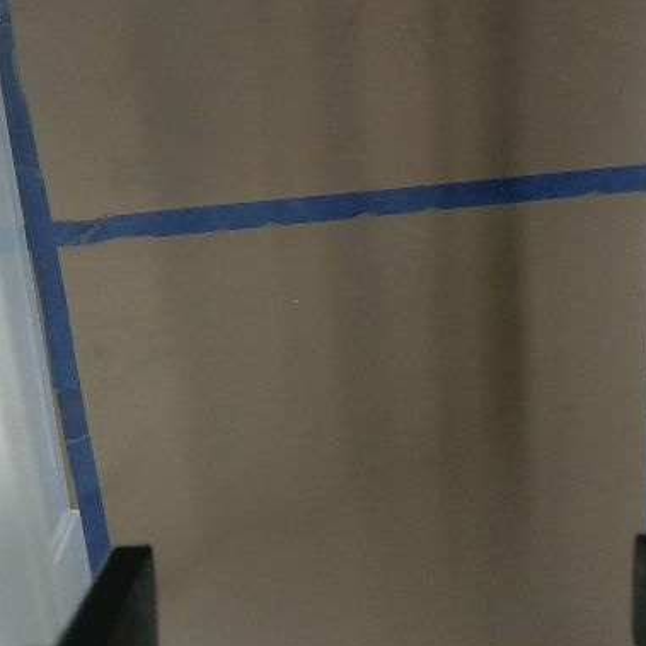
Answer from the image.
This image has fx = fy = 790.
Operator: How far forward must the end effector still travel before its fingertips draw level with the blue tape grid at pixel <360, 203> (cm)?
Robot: 15.0cm
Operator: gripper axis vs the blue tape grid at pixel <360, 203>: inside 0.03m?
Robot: No
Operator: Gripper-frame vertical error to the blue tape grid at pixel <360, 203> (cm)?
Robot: Up: 6.7cm
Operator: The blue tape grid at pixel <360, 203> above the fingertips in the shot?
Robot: Yes
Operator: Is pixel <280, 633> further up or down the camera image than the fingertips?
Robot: Down
